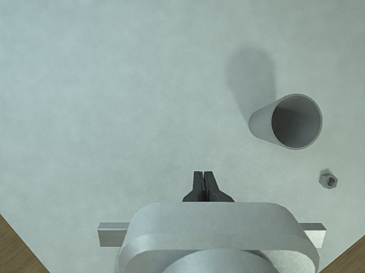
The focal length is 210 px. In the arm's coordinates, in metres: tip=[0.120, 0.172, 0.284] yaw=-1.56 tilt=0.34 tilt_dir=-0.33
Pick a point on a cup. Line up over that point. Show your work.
Cup: at (288, 121)
Where the gripper would land: (180, 155)
Offset right in the image: about 0.185 m
Offset up in the image: about 0.059 m
Image right, in the arm's axes = (cos(yaw), sin(yaw)) = (cos(-1.56), sin(-1.56)) = (0.011, -1.000)
Image up, in the arm's axes = (-sin(yaw), cos(yaw)) = (1.000, 0.011)
Move = offset right * image right + offset up * image up = 0.185 * (0.011, -1.000) + 0.059 * (1.000, 0.011) = (0.061, -0.184) m
New position = tip + move = (0.120, 0.172) + (0.061, -0.184) = (0.181, -0.012) m
Distance to move = sqrt(0.061^2 + (-0.184)^2) = 0.194 m
Lined up to begin with (within 0.02 m)? 0.194 >= 0.02, so no
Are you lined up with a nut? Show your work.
Nut: at (331, 181)
Where the gripper would land: (180, 155)
Offset right in the image: about 0.292 m
Offset up in the image: about -0.054 m
Image right, in the arm's axes = (cos(yaw), sin(yaw)) = (cos(-1.56), sin(-1.56)) = (0.011, -1.000)
Image up, in the arm's axes = (-sin(yaw), cos(yaw)) = (1.000, 0.011)
Move = offset right * image right + offset up * image up = 0.292 * (0.011, -1.000) + (-0.054) * (1.000, 0.011) = (-0.051, -0.293) m
New position = tip + move = (0.120, 0.172) + (-0.051, -0.293) = (0.069, -0.121) m
Distance to move = sqrt((-0.051)^2 + (-0.293)^2) = 0.297 m
Lined up (within 0.02 m)? 0.297 >= 0.02, so no
